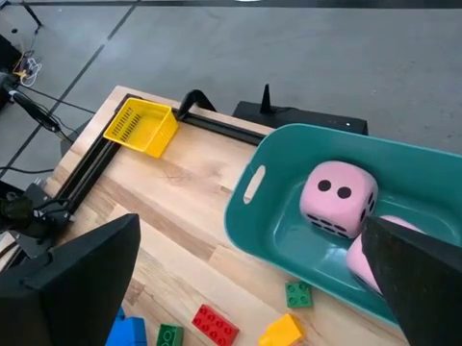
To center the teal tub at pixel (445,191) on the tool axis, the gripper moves 10.1 inches to the right and 3.8 inches down.
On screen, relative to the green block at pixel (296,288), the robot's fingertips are higher.
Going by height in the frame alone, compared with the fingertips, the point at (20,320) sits lower.
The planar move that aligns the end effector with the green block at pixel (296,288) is 3.6 inches to the right and 9.7 inches down.
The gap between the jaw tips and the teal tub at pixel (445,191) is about 14.5 inches.
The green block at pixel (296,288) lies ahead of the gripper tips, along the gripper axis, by 10.0 inches.
